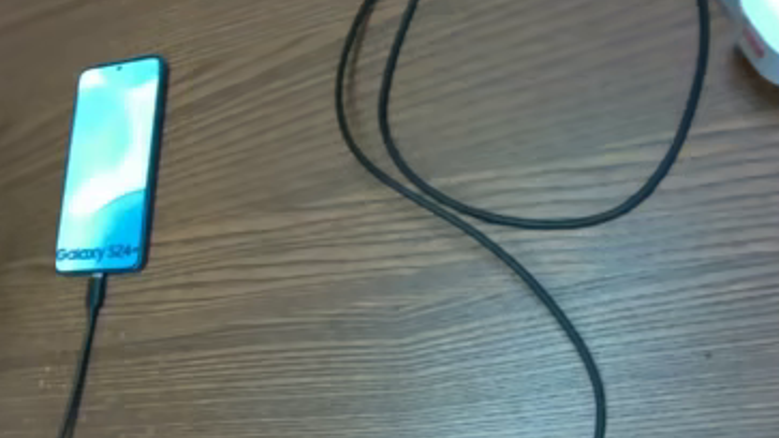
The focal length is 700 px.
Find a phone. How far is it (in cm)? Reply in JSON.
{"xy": [123, 89], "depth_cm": 50.0}
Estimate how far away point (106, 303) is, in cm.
47.9
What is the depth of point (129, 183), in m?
0.482
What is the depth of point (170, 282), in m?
0.463
